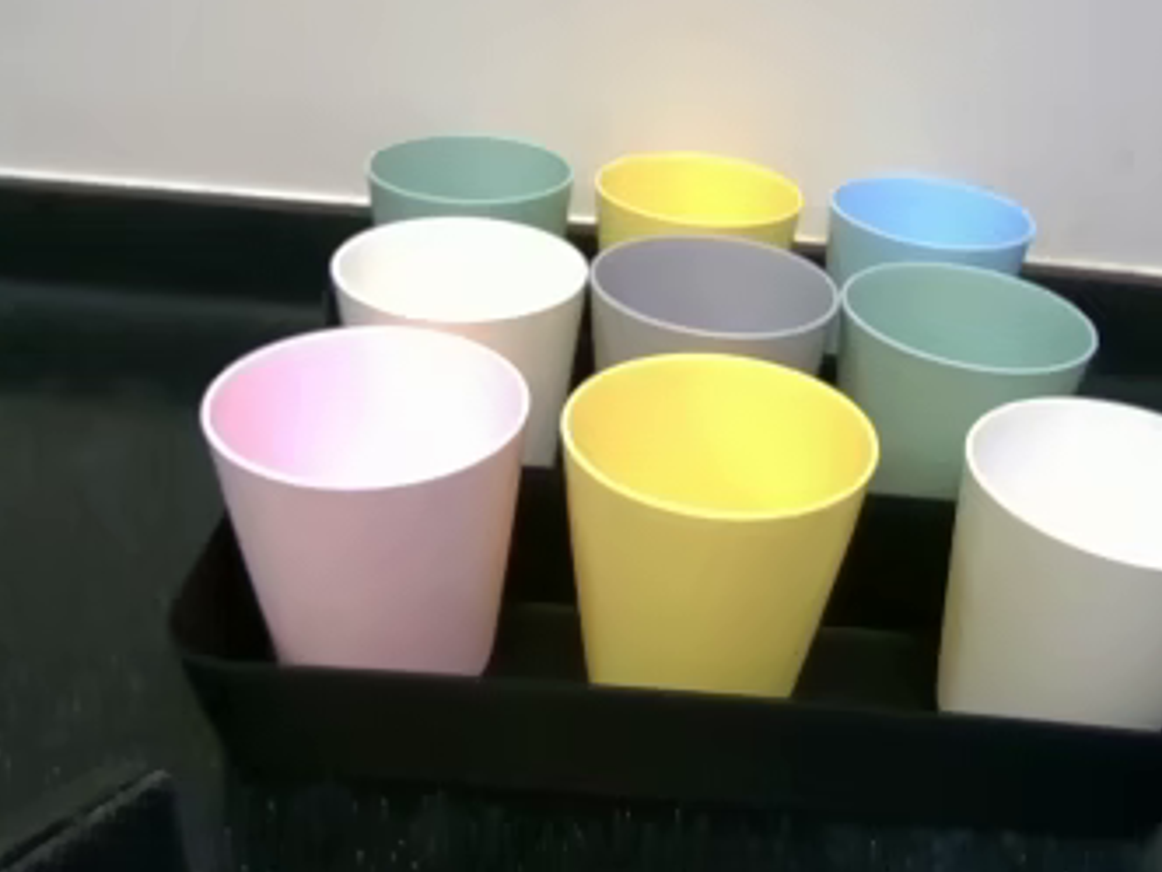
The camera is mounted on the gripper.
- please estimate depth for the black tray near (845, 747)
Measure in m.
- 0.26 m
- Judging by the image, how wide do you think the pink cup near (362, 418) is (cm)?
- 6 cm
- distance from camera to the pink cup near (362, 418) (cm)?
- 30 cm
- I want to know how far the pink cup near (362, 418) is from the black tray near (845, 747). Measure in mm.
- 148 mm
